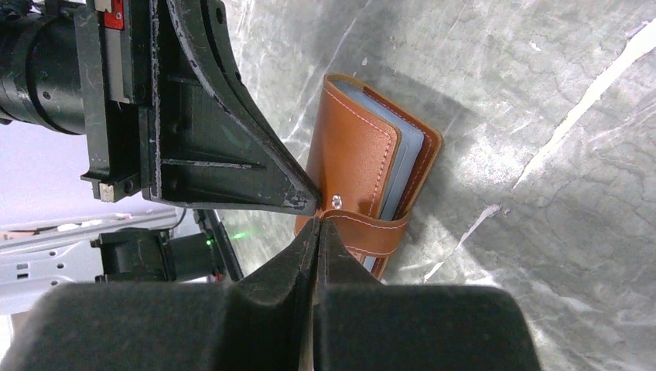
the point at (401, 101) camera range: 162 mm
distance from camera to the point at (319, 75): 218 mm
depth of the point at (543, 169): 114 mm
